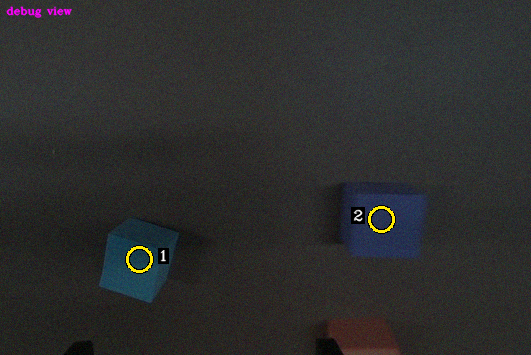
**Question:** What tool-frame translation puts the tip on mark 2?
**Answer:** 15 centimeters to the right, 3 centimeters up, 18 centimeters forward

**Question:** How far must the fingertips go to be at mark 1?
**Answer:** 23 centimeters

